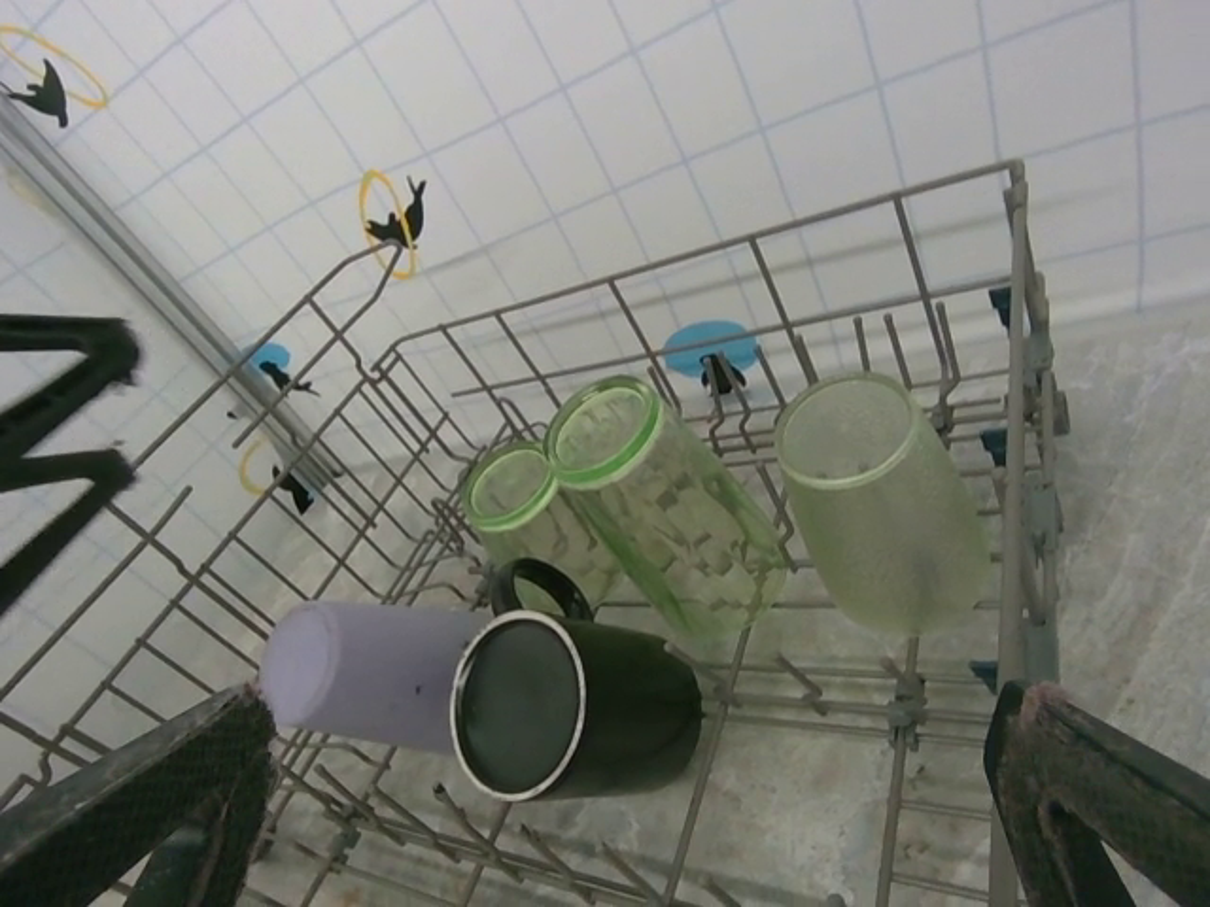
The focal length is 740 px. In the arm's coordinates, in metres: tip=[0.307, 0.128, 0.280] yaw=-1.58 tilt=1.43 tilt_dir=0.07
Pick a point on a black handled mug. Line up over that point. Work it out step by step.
Black handled mug: pixel (588, 709)
Where the gripper would land: below the picture
Error right in the picture ≈ -0.093 m
Error up in the picture ≈ 0.128 m
Picture right, in the arm's axes = (cos(yaw), sin(yaw)) = (cos(-1.58), sin(-1.58)) = (-0.009, -1.000)
Picture up, in the arm's axes = (-sin(yaw), cos(yaw)) = (1.000, -0.009)
Move = error right × picture right + error up × picture up = -0.093 × (-0.009, -1.000) + 0.128 × (1.000, -0.009) = (0.129, 0.092) m
Goal = tip + move = (0.307, 0.128) + (0.129, 0.092) = (0.436, 0.220) m
Distance to move = √(0.129² + 0.092²) = 0.158 m
Lined up before the move (within 0.02 m)? 0.158 ≥ 0.02, so no
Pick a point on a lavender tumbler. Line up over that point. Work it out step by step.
Lavender tumbler: pixel (362, 669)
Where the gripper would land: below the picture
Error right in the picture ≈ -0.210 m
Error up in the picture ≈ 0.174 m
Picture right, in the arm's axes = (cos(yaw), sin(yaw)) = (cos(-1.58), sin(-1.58)) = (-0.009, -1.000)
Picture up, in the arm's axes = (-sin(yaw), cos(yaw)) = (1.000, -0.009)
Move = error right × picture right + error up × picture up = -0.210 × (-0.009, -1.000) + 0.174 × (1.000, -0.009) = (0.176, 0.208) m
Goal = tip + move = (0.307, 0.128) + (0.176, 0.208) = (0.483, 0.336) m
Distance to move = √(0.176² + 0.208²) = 0.272 m
Lined up before the move (within 0.02 m)? 0.272 ≥ 0.02, so no
